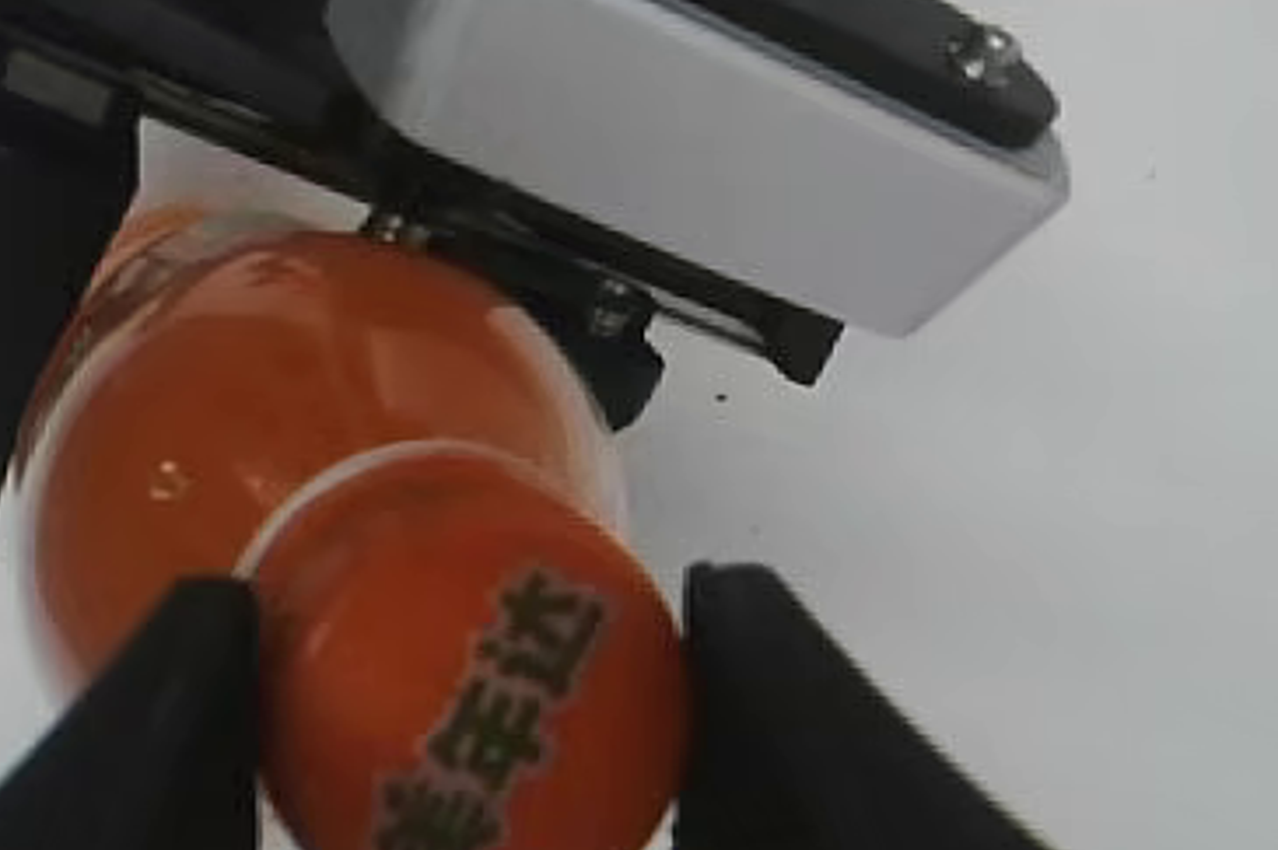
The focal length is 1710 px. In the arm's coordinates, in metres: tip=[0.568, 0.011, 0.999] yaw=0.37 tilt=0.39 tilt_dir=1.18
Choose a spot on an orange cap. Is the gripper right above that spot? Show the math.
Orange cap: at (477, 732)
Going straight down, the gripper lands at: (475, 697)
Offset right in the picture ≈ -0.003 m
Offset up in the picture ≈ 0.001 m
Picture right, in the arm's axes = (cos(yaw), sin(yaw)) = (cos(0.37), sin(0.37)) = (0.932, 0.362)
Picture up, in the arm's axes = (-sin(yaw), cos(yaw)) = (-0.362, 0.932)
Move = offset right * picture right + offset up * picture up = -0.003 * (0.932, 0.362) + 0.001 * (-0.362, 0.932) = (-0.003, 0.000) m
New position = tip + move = (0.568, 0.011) + (-0.003, 0.000) = (0.565, 0.011) m
Length of the move = sqrt((-0.003)^2 + 0.000^2) = 0.003 m
Lined up (within 0.02 m)? 0.003 < 0.02, so yes
